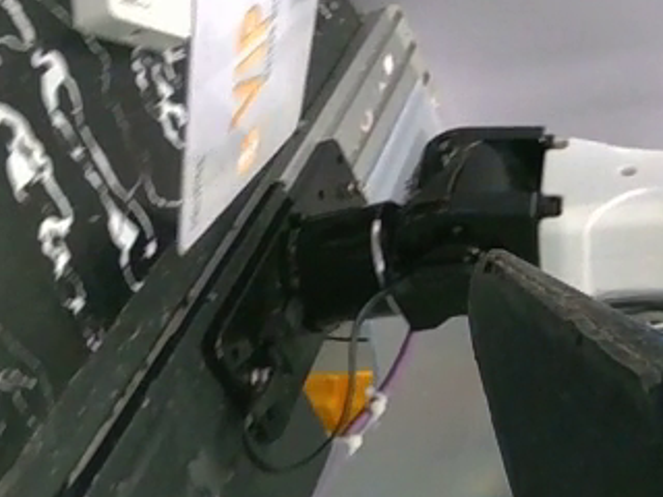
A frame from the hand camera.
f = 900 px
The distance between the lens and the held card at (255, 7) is 16.9 cm.
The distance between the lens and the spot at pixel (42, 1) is 37.1 cm.
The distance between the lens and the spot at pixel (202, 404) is 43.0 cm.
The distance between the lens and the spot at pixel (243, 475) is 44.5 cm.
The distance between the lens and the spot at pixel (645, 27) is 66.7 cm.
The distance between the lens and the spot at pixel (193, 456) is 42.0 cm.
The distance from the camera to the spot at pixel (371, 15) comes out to 70.9 cm.
